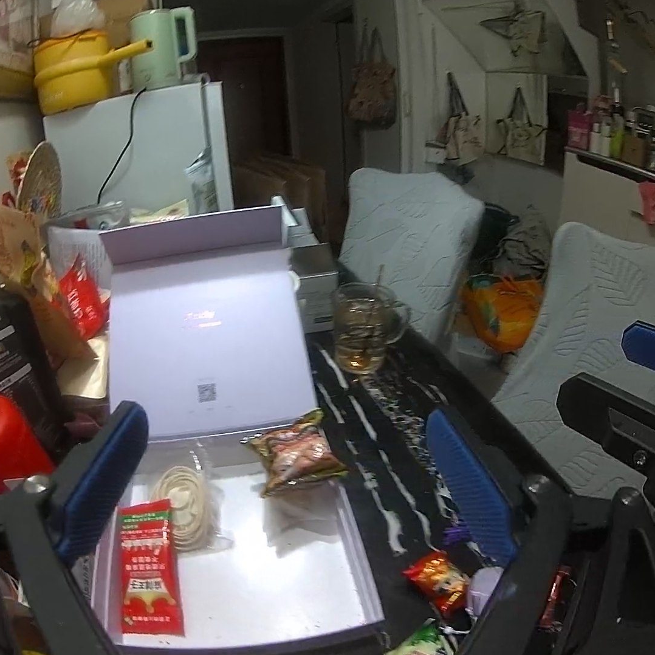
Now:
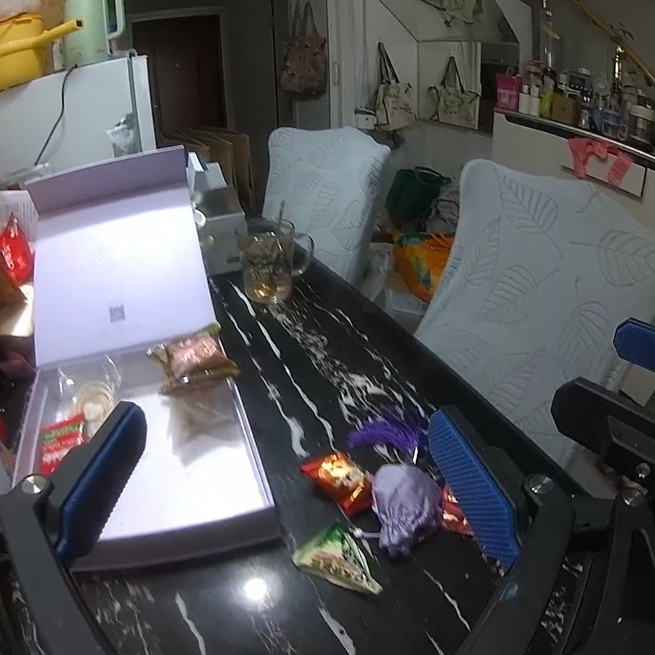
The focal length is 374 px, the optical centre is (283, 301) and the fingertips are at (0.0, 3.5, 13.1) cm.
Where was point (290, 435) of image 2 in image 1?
[387, 530]
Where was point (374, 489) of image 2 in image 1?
[470, 592]
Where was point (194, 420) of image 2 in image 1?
[290, 514]
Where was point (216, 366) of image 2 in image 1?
[323, 469]
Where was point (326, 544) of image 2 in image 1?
[419, 644]
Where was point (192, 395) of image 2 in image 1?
[293, 493]
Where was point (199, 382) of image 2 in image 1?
[304, 483]
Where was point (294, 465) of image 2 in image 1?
[391, 563]
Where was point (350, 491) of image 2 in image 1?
[448, 595]
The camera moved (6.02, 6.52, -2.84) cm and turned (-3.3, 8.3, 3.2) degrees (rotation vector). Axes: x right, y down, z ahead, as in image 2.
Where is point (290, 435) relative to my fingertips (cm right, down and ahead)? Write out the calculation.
Match in image 1: (387, 530)
Lens distortion: too large to triangulate
Depth by eye ≈ 35.4 cm
Right of the camera ≈ 0.7 cm
Down from the camera ≈ 13.3 cm
From the fingertips = (right, down, depth) − fingertips = (0.7, 13.3, 35.4) − (0.0, 3.5, 13.1) = (0.7, 9.8, 22.3) cm
Would closing now pinch that exact spot? no
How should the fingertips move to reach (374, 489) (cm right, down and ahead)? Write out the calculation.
Match in image 1: (470, 592)
Lens distortion: too large to triangulate
Depth by eye ≈ 26.4 cm
Right of the camera ≈ 7.2 cm
Down from the camera ≈ 14.9 cm
From the fingertips = (right, down, depth) − fingertips = (7.2, 14.9, 26.4) − (0.0, 3.5, 13.1) = (7.2, 11.4, 13.3) cm
Would closing now pinch that exact spot? no
